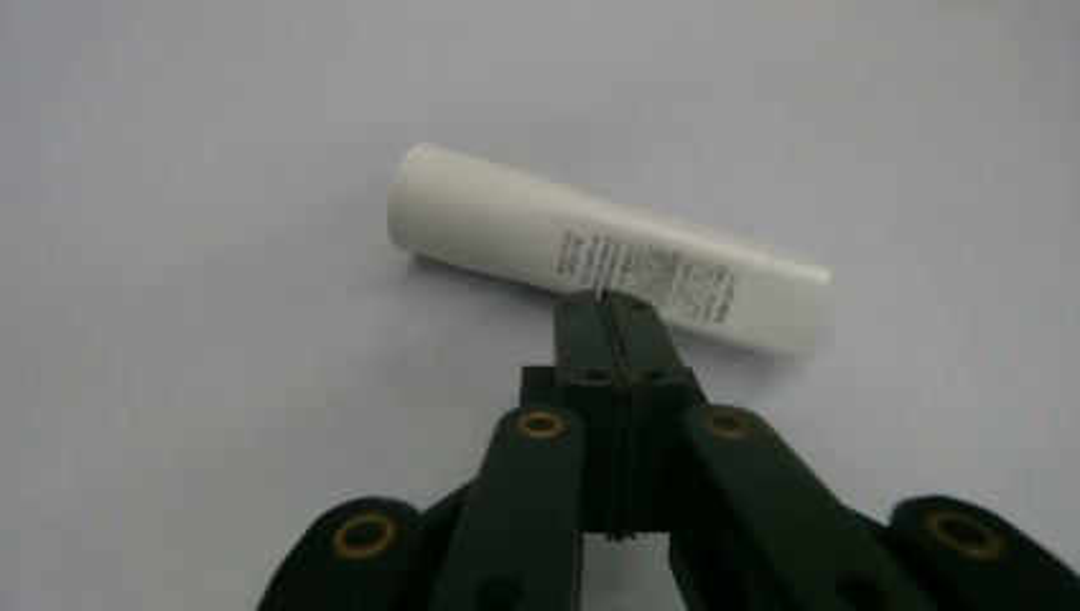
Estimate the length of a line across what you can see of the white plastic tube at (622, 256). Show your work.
Real span ≈ 9.4 cm
Edge pixels: (396, 190), (816, 314)
Span in the image = √((816 − 396)² + (314 − 190)²) = 438 px
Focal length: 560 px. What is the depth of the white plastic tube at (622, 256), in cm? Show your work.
Depth = focal length × real span ÷ span in the image = 560 × 9.4 ÷ 438 = 12.0 cm
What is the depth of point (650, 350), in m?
0.083
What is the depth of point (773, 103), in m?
0.159
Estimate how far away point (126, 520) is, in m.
0.107
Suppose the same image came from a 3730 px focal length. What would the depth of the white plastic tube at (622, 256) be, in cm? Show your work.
Depth = focal length × real span ÷ span in the image = 3730 × 9.4 ÷ 438 = 80.1 cm
